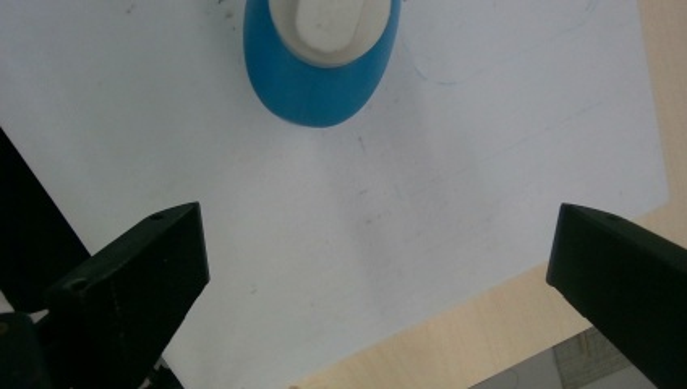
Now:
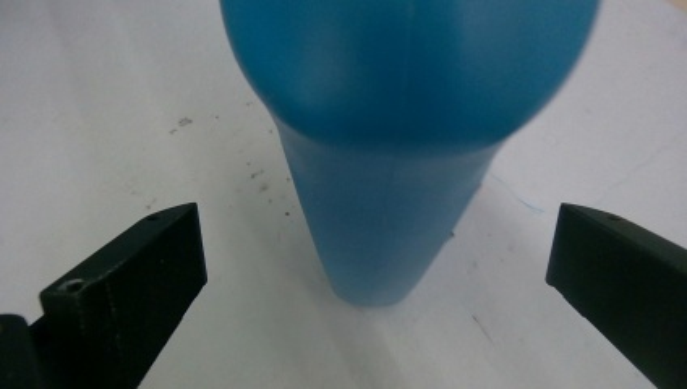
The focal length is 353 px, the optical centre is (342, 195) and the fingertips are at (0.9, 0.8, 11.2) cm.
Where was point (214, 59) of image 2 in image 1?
out of view
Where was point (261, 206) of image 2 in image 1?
[226, 32]
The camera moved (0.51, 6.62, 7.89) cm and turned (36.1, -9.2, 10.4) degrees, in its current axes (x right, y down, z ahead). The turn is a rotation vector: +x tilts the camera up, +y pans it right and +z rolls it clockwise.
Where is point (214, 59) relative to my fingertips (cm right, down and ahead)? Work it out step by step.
Match in image 1: out of view, so can't triangulate
Estimated depth ≈ 24.9 cm
Right of the camera = (x - centre x) × depth / focal length = (214 - 342) × 24.9 / 353 = -9.0 cm
Down from the camera = (y - centre y) × depth / focal length = (59 - 195) × 24.9 / 353 = -9.6 cm
From the fingertips = (right, down, depth) - fingertips = (-9.0, -9.6, 24.9) - (0.9, 0.8, 11.2) = (-9.9, -10.4, 13.7) cm
Would the fingertips close on that exact spot? no
